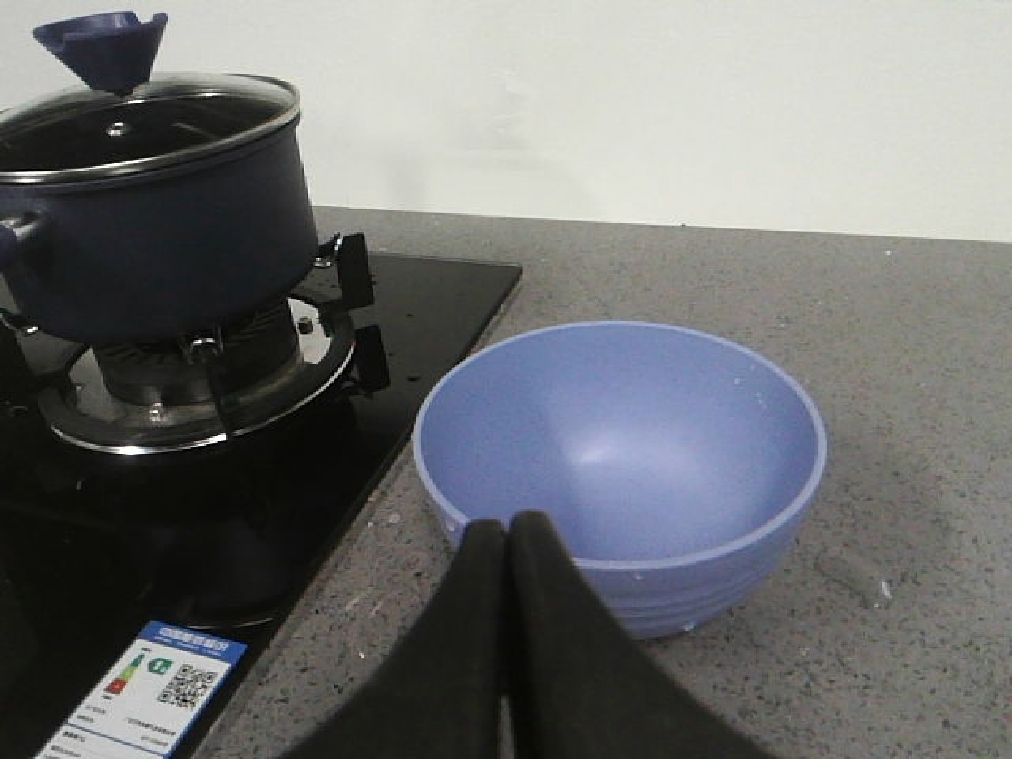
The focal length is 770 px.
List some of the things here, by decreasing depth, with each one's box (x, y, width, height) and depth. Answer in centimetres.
1. black gas stove: [0, 255, 520, 504], 37.9 cm
2. blue plastic bowl: [413, 321, 414, 316], 34.8 cm
3. dark blue cooking pot: [0, 14, 318, 329], 34.8 cm

